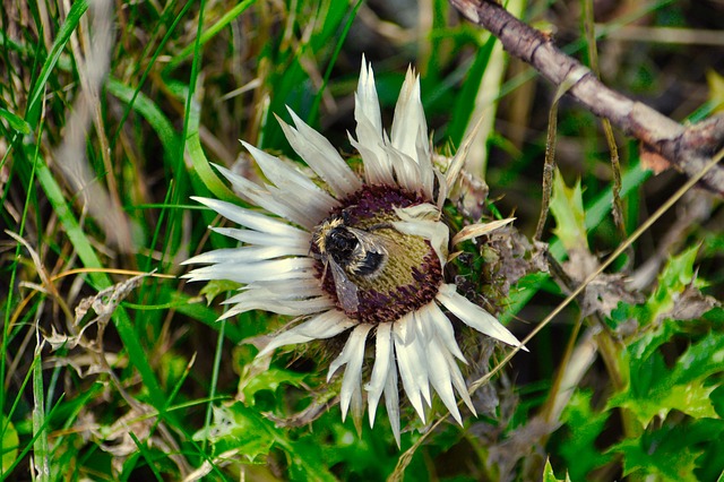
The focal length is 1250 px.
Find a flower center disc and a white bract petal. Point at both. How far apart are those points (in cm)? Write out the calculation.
Flower center disc: at (375, 257), depth ≈ 25.0 cm
White bract petal: at (251, 218), depth ≈ 26.1 cm
Difference in the image plane ≈ 2.7 cm
Depth difference = 26.1 - 25.0 = 1.1 cm
Total distance = √(difference in the image plane² + depth difference²) = √(2.7² + 1.1²) = 2.9 cm
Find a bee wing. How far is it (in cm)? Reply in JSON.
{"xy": [345, 289], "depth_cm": 24.9}
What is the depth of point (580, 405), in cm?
27.9
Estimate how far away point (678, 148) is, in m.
0.254
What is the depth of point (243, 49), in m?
0.329
